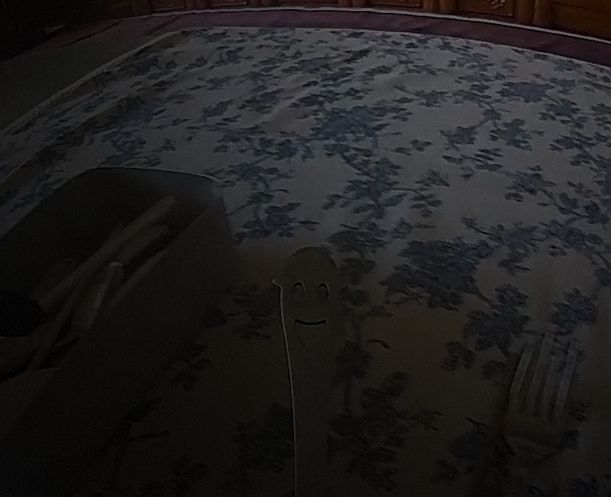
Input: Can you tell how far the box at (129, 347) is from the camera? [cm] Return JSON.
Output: {"answer_cm": 24.7}
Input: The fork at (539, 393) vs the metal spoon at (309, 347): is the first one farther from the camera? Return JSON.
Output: {"answer": true}
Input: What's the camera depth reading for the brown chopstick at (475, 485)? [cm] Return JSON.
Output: {"answer_cm": 20.4}
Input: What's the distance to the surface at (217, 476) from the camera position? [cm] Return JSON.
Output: {"answer_cm": 22.2}
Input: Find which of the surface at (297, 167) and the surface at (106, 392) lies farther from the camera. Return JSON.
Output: {"answer": "surface at (297, 167)"}
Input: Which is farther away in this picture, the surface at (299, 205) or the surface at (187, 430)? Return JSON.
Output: {"answer": "surface at (299, 205)"}
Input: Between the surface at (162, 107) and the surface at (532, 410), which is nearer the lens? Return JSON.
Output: {"answer": "surface at (532, 410)"}
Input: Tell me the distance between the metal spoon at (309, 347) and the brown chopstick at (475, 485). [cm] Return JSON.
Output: {"answer_cm": 11.0}
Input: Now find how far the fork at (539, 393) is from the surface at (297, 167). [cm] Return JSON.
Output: {"answer_cm": 25.2}
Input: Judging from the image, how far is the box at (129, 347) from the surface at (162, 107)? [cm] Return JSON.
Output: {"answer_cm": 38.9}
